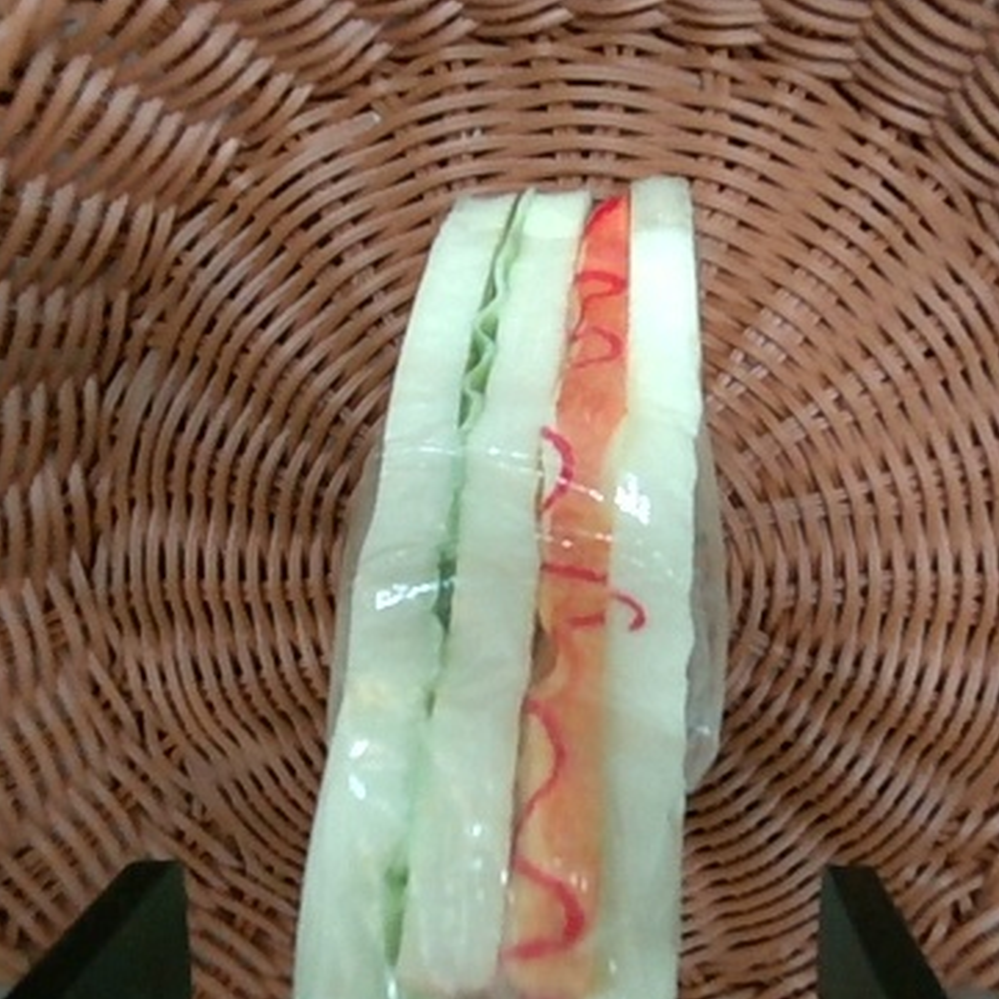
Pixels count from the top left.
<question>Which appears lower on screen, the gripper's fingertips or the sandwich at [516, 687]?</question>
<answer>the gripper's fingertips</answer>
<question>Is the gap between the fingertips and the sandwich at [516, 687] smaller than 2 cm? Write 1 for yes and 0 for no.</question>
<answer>0</answer>
